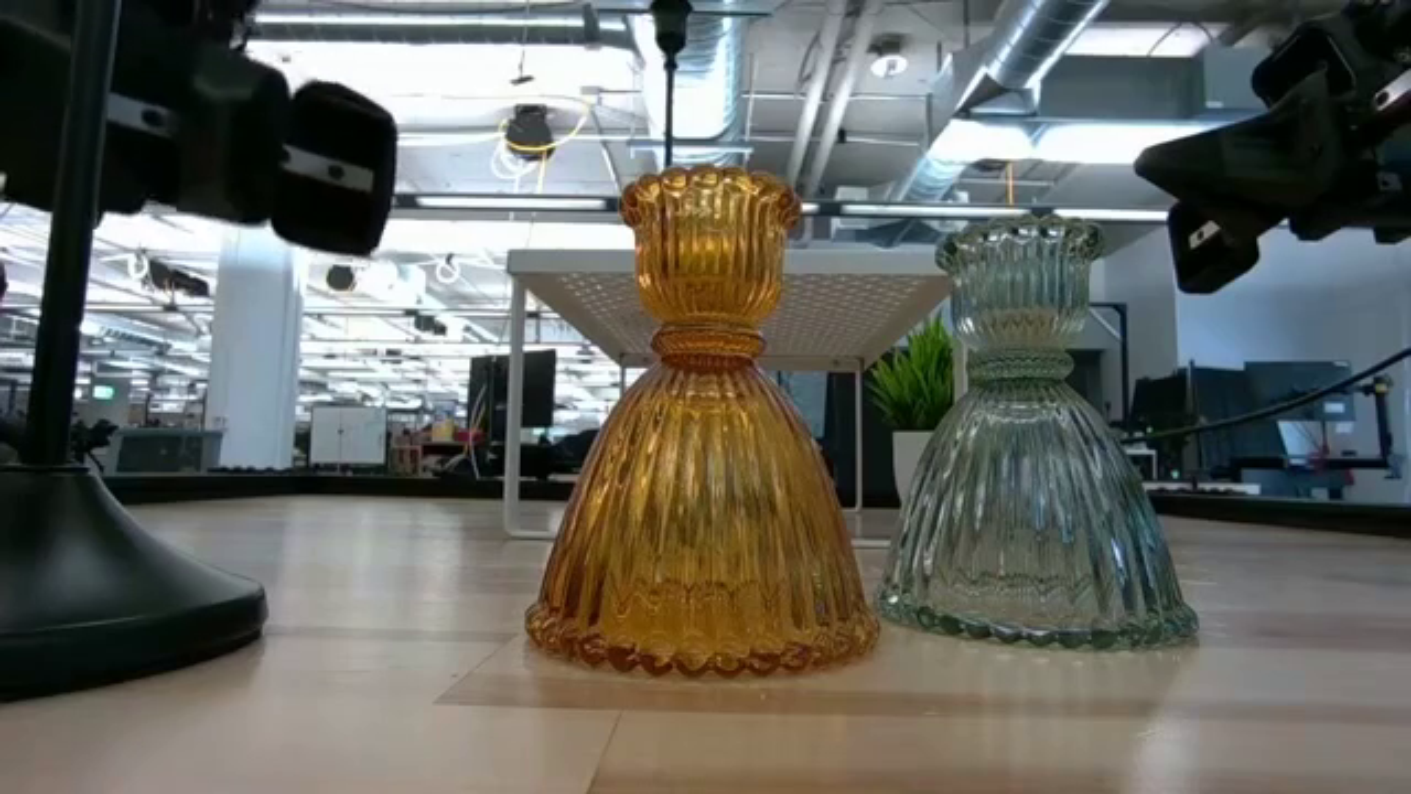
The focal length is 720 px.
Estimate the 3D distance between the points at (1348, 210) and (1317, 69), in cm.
8.1
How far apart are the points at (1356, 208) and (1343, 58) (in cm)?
7.7
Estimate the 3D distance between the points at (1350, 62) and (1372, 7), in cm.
2.4
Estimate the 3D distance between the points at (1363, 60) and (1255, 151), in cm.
7.1
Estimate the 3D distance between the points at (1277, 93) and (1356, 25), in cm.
4.6
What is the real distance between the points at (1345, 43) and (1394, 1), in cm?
2.2
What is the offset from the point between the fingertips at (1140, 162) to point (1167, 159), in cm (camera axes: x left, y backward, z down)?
-0.9, 0.7, 0.1
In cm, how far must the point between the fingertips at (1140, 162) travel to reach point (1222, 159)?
3.5
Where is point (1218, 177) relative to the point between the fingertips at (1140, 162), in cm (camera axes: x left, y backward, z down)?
-2.8, 1.7, 1.3
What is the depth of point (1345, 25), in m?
0.36
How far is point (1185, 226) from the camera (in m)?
0.45
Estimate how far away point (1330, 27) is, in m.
0.36
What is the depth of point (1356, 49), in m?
0.36
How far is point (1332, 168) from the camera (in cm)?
32.5
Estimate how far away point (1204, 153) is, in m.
0.35
